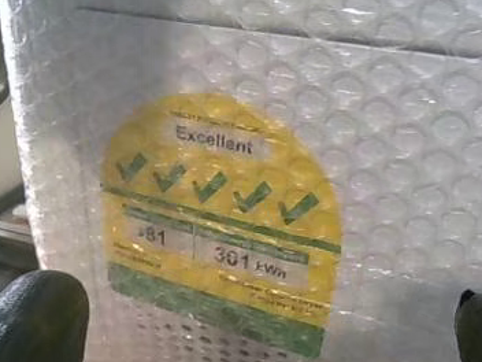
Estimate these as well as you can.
Q1. How far into the scene is the yellow energy sticker, counting from the camera in cm? Number only.
A1. 17.9

